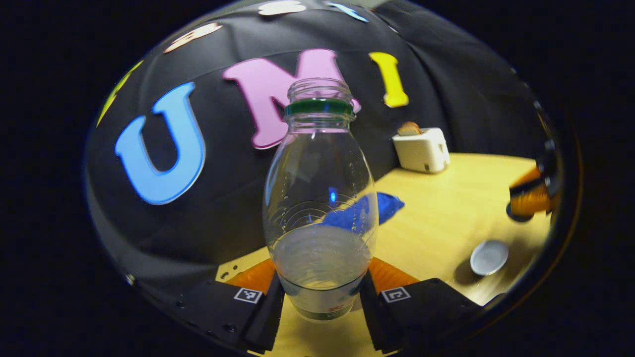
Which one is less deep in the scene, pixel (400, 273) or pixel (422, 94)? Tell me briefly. Pixel (400, 273) is in front.
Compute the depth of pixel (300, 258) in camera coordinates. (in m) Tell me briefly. Roughly 0.075 m.
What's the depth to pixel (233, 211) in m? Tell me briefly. It's about 0.352 m away.
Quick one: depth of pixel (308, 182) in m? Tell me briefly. Depth: 0.071 m.
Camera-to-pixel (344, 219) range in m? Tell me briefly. Roughly 0.072 m from the viewpoint.
